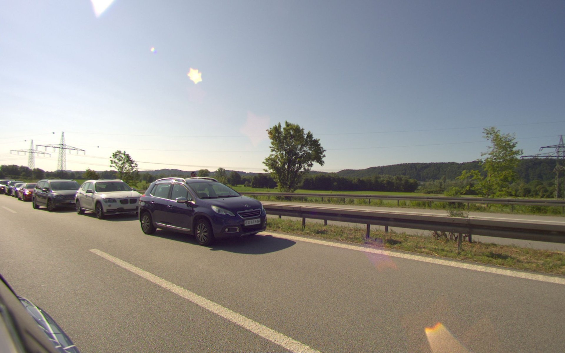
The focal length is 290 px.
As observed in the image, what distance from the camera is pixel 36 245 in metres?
6.97

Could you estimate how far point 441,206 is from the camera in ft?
66.3

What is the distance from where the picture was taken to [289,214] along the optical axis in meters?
8.36

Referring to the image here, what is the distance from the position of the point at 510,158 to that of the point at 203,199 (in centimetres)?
2118

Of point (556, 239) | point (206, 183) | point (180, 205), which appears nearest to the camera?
point (556, 239)

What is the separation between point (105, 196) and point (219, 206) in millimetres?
7621

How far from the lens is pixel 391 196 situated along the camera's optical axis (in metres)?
19.7

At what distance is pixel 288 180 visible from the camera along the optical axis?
31591mm

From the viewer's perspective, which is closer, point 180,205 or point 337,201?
point 180,205

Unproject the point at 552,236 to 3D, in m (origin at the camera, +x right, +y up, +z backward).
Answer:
(4.41, -0.95, -4.71)

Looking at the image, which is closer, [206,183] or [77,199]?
[206,183]

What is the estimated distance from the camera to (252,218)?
6.73 metres

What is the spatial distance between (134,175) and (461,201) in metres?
65.9

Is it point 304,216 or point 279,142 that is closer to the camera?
point 304,216

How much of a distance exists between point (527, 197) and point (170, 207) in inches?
791

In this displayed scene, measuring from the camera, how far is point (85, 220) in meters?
11.7

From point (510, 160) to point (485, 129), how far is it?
255cm

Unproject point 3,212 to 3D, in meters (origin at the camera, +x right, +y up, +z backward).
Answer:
(-14.28, -1.88, -15.26)

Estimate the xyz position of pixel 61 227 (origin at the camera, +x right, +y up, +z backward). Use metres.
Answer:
(-7.30, -1.70, -9.91)

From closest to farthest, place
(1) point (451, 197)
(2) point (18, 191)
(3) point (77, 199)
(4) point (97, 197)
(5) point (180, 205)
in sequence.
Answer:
(5) point (180, 205) < (4) point (97, 197) < (3) point (77, 199) < (1) point (451, 197) < (2) point (18, 191)

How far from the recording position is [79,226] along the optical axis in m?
10.2

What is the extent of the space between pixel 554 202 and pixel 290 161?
2138 cm

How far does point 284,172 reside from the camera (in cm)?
3170
